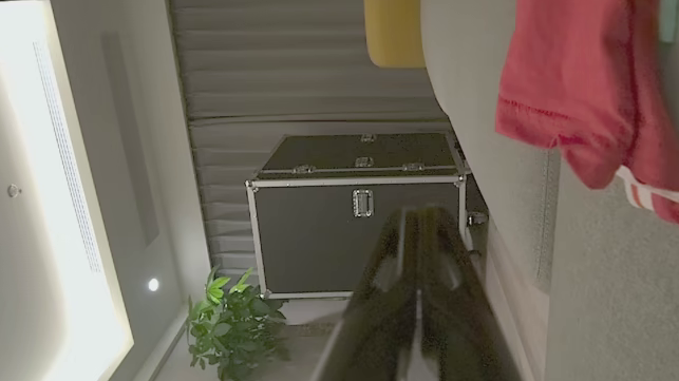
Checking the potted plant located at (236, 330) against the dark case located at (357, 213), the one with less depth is the dark case.
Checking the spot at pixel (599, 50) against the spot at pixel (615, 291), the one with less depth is the spot at pixel (599, 50).
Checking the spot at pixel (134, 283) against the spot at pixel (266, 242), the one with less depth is the spot at pixel (266, 242).
